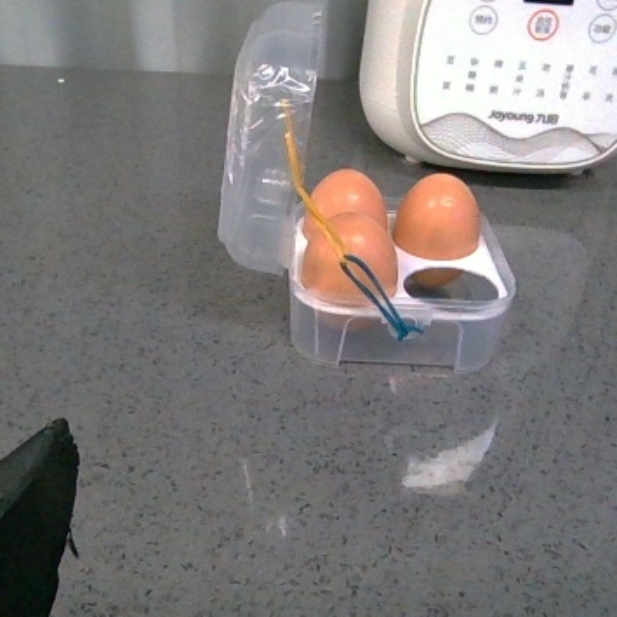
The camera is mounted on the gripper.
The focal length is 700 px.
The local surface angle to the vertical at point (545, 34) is 3 deg.
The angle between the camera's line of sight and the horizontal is 33 deg.
